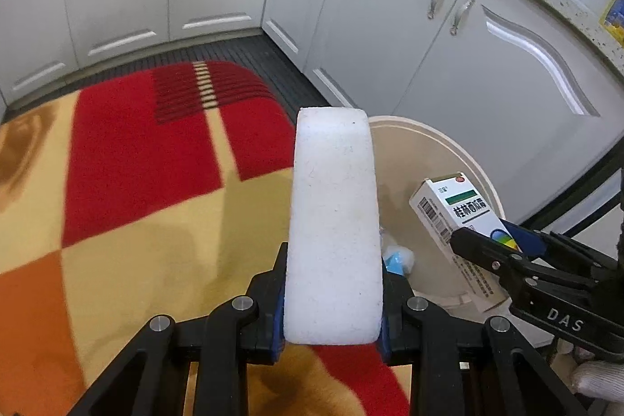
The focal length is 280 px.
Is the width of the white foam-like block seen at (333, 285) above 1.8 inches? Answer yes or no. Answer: no
